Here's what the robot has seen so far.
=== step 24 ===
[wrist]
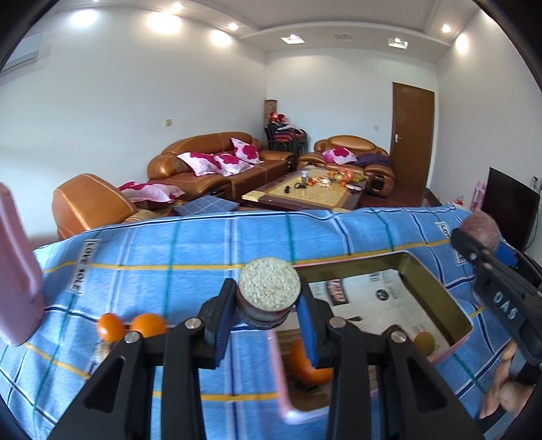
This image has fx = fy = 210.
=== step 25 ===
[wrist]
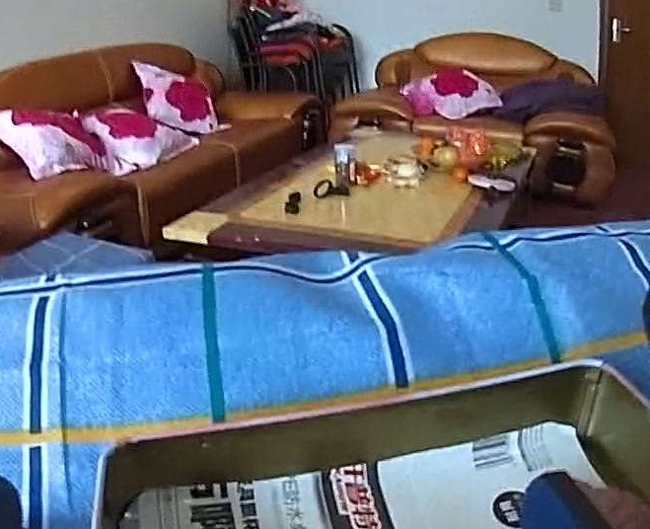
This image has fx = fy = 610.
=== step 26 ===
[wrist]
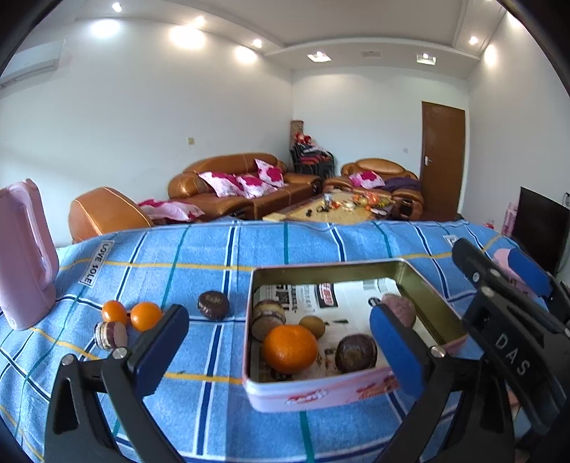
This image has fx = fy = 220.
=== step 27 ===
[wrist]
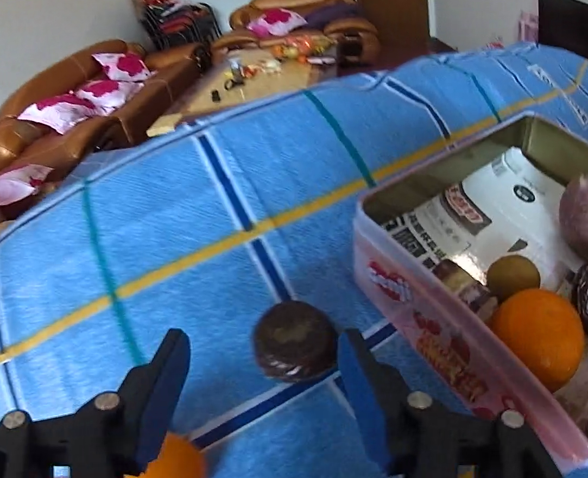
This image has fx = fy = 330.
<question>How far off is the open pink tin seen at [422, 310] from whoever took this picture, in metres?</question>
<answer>~0.12 m</answer>
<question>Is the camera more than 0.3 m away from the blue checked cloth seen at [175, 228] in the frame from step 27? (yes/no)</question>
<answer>no</answer>
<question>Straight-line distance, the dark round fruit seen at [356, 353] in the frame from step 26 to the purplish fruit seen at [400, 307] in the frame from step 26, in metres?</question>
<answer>~0.06 m</answer>
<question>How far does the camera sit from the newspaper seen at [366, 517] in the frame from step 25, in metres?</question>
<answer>~0.21 m</answer>
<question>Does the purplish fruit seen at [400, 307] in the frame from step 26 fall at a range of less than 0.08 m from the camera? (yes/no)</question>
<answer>no</answer>
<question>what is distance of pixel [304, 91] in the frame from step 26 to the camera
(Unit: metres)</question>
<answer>~3.71 m</answer>
